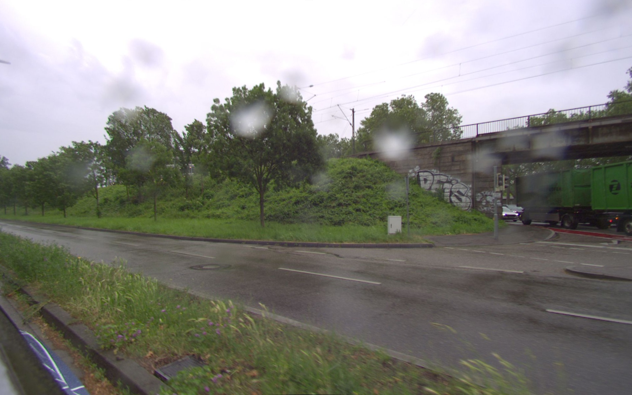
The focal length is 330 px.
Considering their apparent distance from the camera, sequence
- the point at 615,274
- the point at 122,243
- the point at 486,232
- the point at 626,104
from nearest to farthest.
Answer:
the point at 615,274 → the point at 122,243 → the point at 486,232 → the point at 626,104

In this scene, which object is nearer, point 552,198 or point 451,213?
point 451,213

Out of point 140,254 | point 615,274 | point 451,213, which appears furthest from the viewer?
point 451,213

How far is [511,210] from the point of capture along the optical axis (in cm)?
1543

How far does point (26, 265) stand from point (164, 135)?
45.8 metres

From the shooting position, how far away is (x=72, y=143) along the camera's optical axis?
38.0 metres

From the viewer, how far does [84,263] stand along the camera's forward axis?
756 cm

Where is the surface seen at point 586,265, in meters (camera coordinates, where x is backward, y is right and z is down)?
(-8.71, 7.30, 1.79)

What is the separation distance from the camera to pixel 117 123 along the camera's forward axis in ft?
143

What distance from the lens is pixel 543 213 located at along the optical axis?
79.5ft

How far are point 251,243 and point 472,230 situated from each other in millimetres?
12163

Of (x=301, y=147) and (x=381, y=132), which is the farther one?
(x=381, y=132)

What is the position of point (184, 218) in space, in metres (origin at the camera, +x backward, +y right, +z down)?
(-30.68, -11.81, 2.01)

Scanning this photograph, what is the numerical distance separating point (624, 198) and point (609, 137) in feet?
17.1

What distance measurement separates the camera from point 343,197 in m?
23.7

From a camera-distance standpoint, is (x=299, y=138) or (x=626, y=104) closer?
(x=299, y=138)

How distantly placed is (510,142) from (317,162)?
48.1 ft

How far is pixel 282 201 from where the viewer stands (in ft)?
88.3

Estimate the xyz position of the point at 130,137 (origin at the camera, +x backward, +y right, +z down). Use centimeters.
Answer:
(-4858, -2671, -844)

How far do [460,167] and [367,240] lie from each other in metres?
14.4

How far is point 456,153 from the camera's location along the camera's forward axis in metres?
25.2

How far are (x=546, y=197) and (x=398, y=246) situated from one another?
16863mm

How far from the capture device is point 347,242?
14189mm
